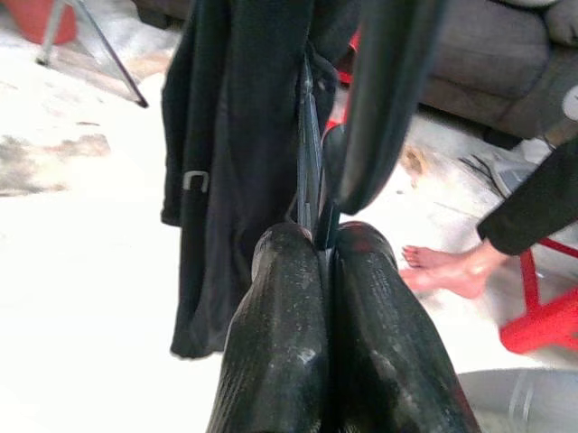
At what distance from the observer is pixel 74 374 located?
29.00 inches

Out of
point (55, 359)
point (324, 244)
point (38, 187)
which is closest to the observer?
point (324, 244)

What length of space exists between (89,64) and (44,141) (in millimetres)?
409

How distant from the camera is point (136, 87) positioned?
1183mm

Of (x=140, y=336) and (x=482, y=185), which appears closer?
(x=140, y=336)

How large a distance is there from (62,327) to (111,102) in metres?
0.76

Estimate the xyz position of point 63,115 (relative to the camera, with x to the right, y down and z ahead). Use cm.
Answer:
(-71.5, -31.2, 113.2)

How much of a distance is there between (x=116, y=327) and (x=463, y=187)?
3.837ft

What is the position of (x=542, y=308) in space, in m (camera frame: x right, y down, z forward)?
(0.637, 0.238, 0.933)

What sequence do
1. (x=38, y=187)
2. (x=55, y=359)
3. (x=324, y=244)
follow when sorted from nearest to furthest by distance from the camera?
1. (x=324, y=244)
2. (x=55, y=359)
3. (x=38, y=187)

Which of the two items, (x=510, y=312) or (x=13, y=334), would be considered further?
(x=510, y=312)

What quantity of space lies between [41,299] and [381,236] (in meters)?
0.94

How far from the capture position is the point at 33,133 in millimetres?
1069

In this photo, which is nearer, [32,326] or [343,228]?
[343,228]

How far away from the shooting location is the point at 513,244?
2.857 feet

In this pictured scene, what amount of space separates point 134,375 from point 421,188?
1.01 meters

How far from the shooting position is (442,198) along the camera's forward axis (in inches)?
49.26

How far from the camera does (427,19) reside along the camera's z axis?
0.170 ft

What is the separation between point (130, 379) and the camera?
0.75 metres

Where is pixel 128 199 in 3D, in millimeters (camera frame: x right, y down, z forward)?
(-449, -45, 996)

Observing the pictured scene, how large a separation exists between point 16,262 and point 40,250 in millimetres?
51

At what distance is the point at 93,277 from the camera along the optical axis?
0.86 metres

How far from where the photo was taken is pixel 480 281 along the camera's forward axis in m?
0.93
